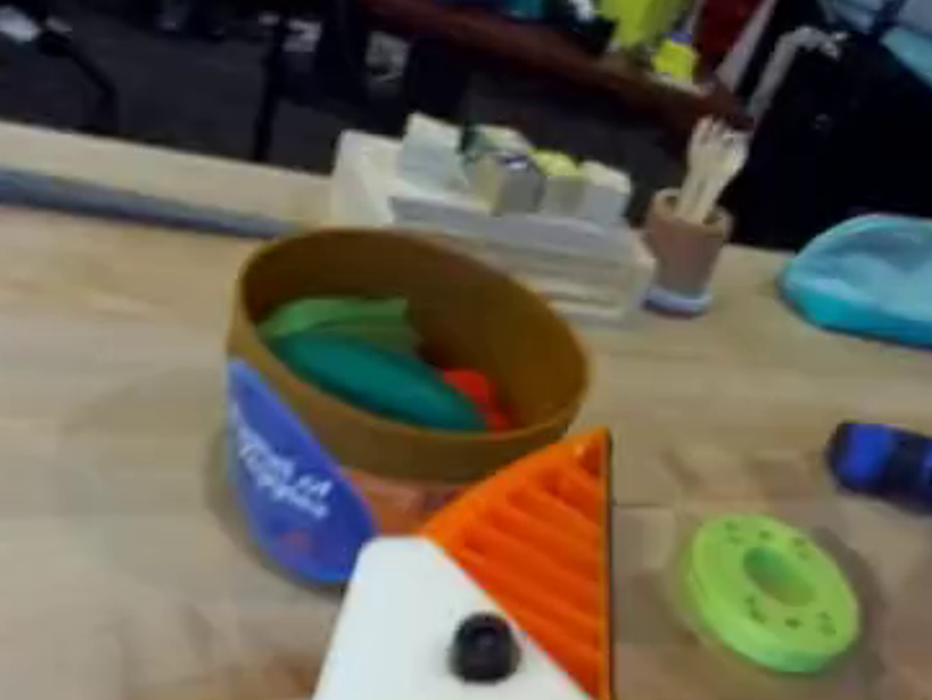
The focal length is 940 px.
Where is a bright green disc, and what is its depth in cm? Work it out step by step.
Location: (768, 590)
Edge pixels: (701, 527), (833, 659)
Size in pixels = sqrt((833 - 701)^2 + (659 - 527)^2) = 187 px
True size ≈ 8.6 cm
Depth = focal length * true size / size in pixels = 940 * 8.6 / 187 = 43.2 cm
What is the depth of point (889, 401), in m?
0.70
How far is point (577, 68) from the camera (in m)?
1.50
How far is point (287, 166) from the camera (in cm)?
243.5
